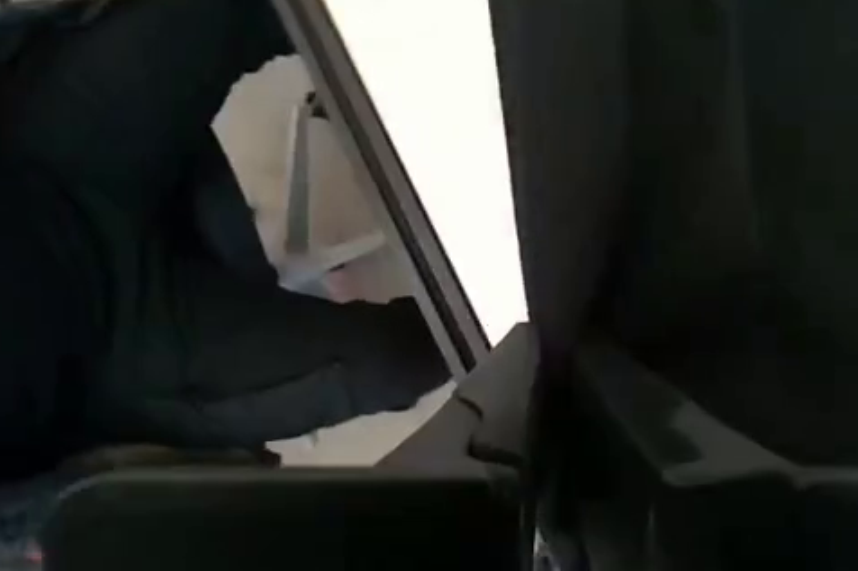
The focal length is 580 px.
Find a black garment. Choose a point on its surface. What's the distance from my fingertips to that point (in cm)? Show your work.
Where the fingertips would meet: pixel (543, 348), depth ~ 10.9 cm
Black garment: pixel (219, 361), depth ~ 60.4 cm
Forward = object depth - fingertip depth = 60.4 - 10.9 = 49.5 cm
Right of the fingertips ~ -28.9 cm
Down from the fingertips ~ 9.8 cm
Straight-line distance = sqrt(forward**2 + right**2 + down**2) = sqrt(49.5**2 + (-28.9)**2 + 9.8**2) = 58.2 cm
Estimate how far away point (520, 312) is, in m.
0.198
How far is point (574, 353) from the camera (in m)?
0.094
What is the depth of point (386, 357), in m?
0.675
